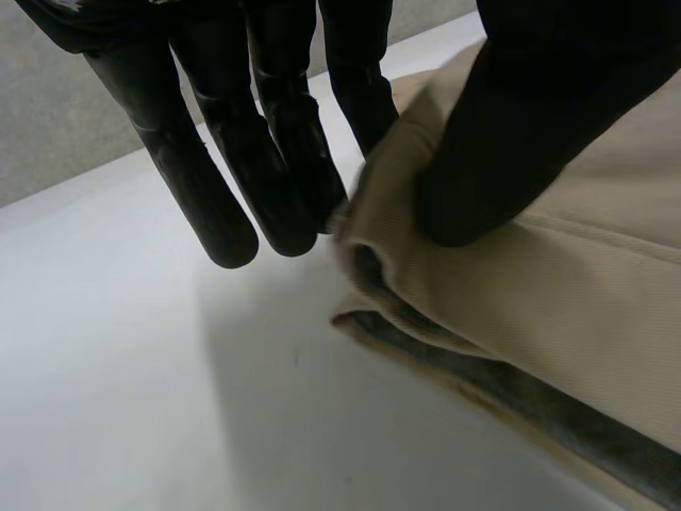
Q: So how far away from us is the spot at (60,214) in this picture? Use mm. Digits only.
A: 409
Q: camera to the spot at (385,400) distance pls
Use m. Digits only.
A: 0.122
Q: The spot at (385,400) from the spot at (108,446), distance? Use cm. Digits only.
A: 9.6
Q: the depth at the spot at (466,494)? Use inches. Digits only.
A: 3.8
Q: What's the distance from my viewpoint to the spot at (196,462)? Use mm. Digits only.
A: 124
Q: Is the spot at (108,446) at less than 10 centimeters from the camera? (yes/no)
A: No
